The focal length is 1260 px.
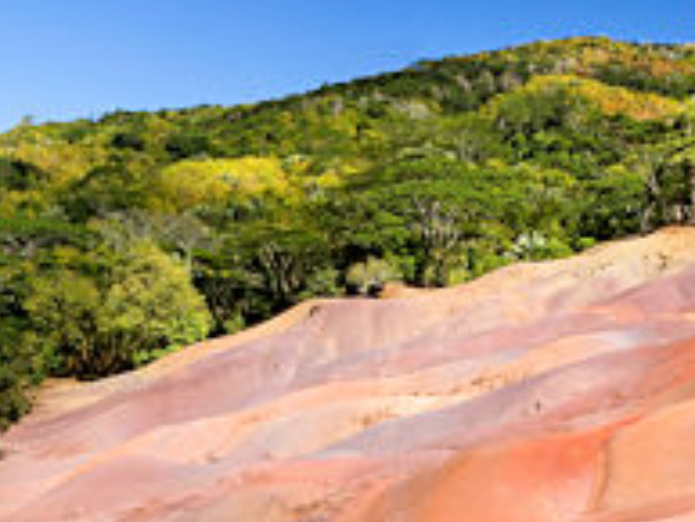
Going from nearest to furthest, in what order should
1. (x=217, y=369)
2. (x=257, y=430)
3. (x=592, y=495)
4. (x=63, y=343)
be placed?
(x=592, y=495) → (x=257, y=430) → (x=217, y=369) → (x=63, y=343)

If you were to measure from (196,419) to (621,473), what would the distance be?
26607mm

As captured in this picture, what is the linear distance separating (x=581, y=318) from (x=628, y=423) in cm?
2396

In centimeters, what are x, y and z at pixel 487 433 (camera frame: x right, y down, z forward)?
(454, 528, 3815)

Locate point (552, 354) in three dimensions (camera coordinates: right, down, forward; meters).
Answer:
(7.89, 3.47, 46.01)

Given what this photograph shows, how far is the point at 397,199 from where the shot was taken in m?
73.6

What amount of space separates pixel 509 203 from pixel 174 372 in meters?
26.6

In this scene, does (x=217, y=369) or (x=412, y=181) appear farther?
(x=412, y=181)

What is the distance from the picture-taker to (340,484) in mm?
33904

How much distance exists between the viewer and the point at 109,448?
48410mm

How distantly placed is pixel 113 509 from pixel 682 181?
48.3 metres

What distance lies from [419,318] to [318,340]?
475 centimetres

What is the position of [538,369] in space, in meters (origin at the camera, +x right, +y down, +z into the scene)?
(7.21, 3.92, 45.13)

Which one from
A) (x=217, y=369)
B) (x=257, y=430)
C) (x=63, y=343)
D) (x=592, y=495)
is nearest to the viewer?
(x=592, y=495)

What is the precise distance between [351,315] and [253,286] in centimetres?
1957

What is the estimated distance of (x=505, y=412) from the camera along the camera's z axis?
4002 cm

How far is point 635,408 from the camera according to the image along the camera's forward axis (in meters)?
36.3

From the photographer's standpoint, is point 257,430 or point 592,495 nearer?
point 592,495

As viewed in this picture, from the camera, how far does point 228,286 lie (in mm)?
80171

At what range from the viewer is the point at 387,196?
72.5 meters

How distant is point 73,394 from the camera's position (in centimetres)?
6278

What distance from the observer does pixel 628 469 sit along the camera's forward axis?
86.5ft
